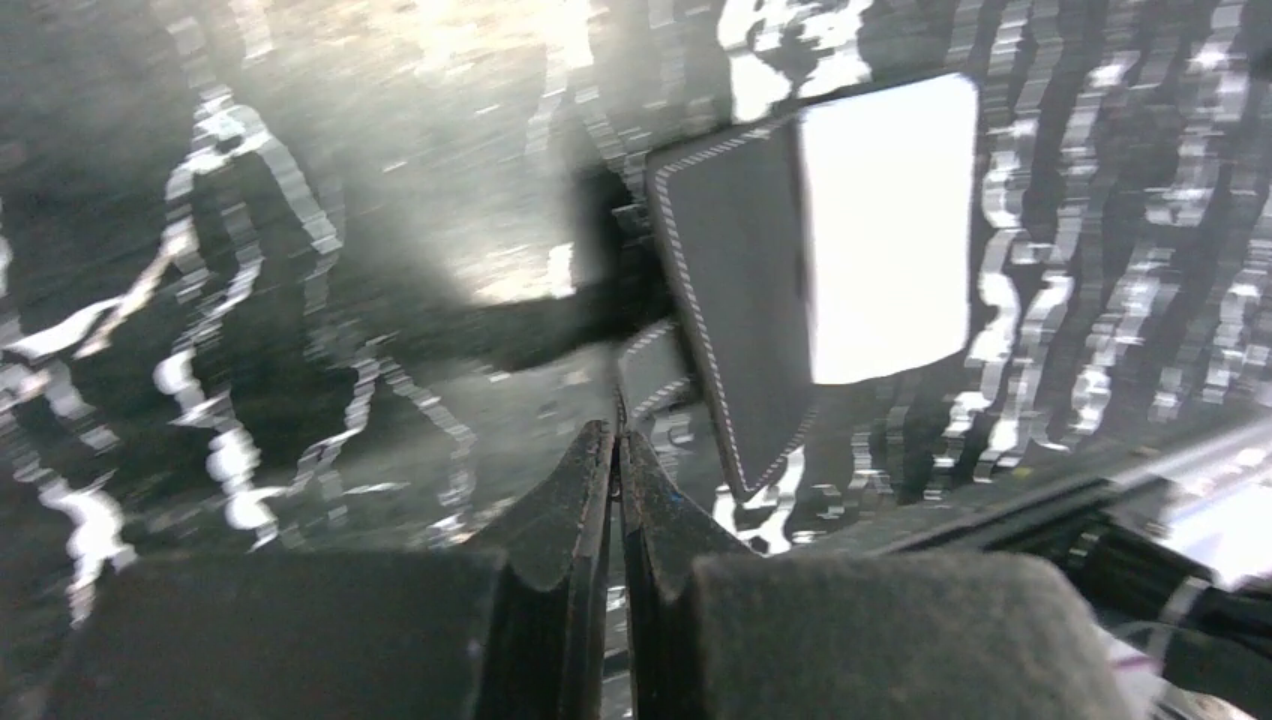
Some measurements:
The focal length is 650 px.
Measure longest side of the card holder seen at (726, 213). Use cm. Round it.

12 cm

